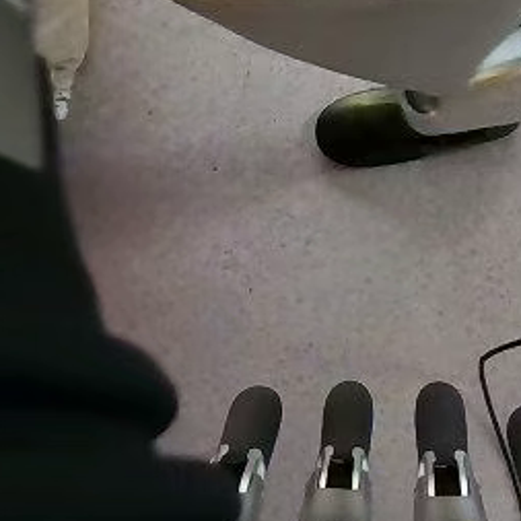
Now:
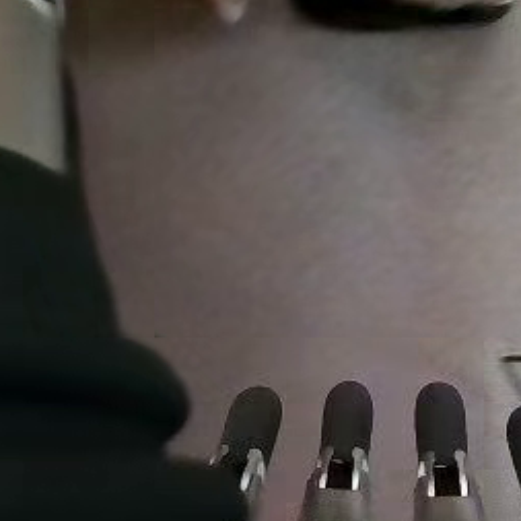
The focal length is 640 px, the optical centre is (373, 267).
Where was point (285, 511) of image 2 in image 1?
out of view
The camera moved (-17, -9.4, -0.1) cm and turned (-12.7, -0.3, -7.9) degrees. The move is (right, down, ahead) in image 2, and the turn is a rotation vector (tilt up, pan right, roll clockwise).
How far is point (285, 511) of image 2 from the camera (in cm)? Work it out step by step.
Same point in image 1: out of view, so can't triangulate
Depth by eye ≈ 86.5 cm
